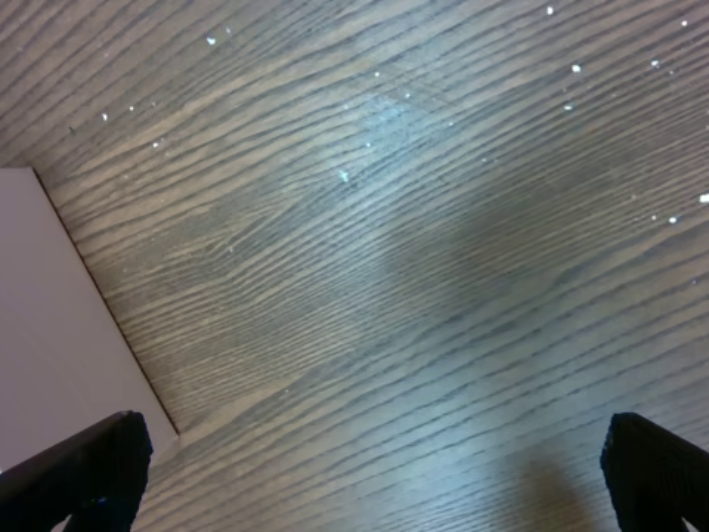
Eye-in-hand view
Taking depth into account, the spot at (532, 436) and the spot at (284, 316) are 16 centimetres apart.
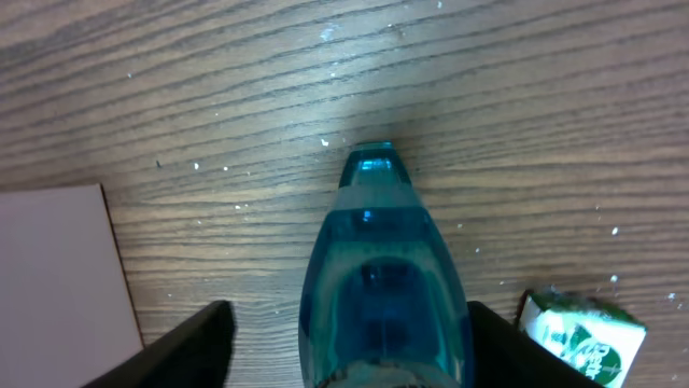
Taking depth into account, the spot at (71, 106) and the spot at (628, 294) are 34 centimetres apart.
